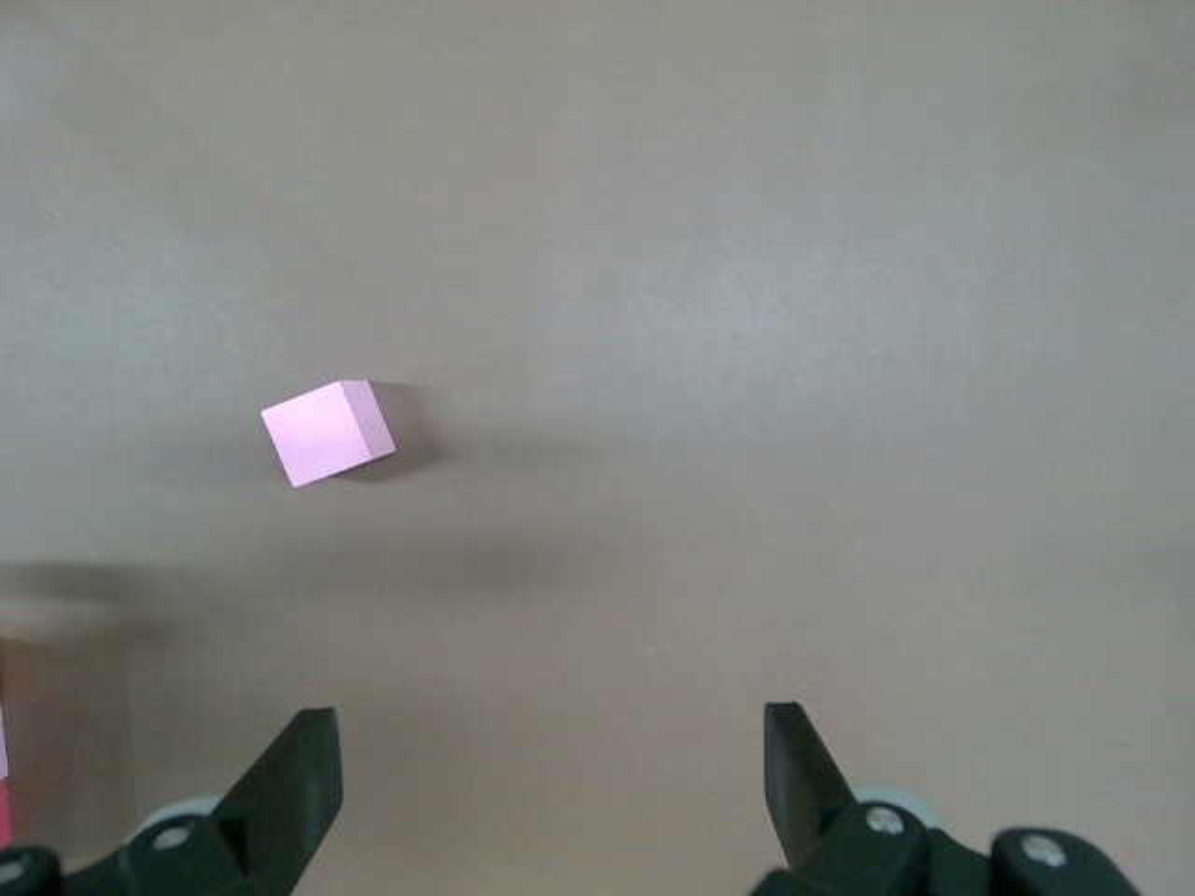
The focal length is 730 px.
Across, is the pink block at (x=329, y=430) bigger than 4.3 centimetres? Yes.
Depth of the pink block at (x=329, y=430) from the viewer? The pink block at (x=329, y=430) sits about 19.8 inches away.
